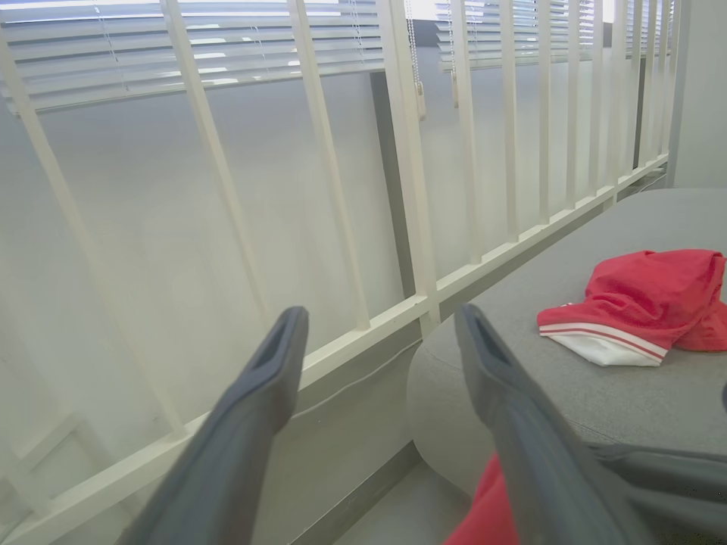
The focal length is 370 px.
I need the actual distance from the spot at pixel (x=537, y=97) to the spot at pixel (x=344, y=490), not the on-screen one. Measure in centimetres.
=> 117.1 cm.
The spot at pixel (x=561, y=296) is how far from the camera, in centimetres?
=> 61.2 cm.
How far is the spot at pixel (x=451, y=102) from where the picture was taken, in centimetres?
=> 97.3 cm.
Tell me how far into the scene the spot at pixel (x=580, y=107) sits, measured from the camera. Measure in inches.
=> 48.5 in.
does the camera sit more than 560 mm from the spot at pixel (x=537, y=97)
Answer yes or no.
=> Yes.
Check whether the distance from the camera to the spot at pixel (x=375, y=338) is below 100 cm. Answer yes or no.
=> Yes.
